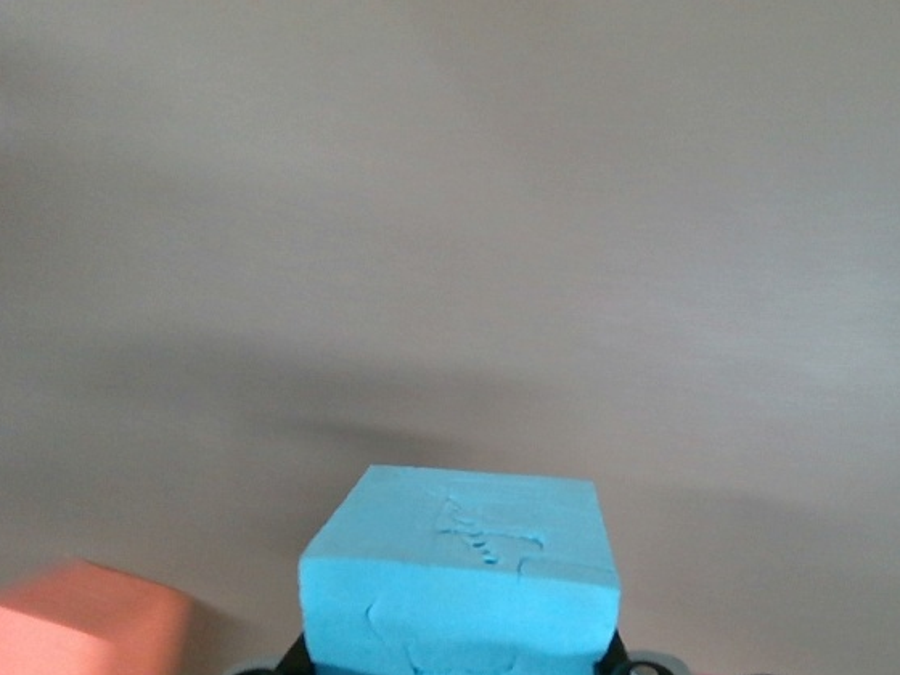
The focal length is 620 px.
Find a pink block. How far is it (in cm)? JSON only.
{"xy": [82, 629], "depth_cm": 29.0}
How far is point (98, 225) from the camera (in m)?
0.331
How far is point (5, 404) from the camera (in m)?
0.343
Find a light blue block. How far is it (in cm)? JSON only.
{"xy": [462, 592], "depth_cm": 11.4}
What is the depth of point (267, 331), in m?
0.326
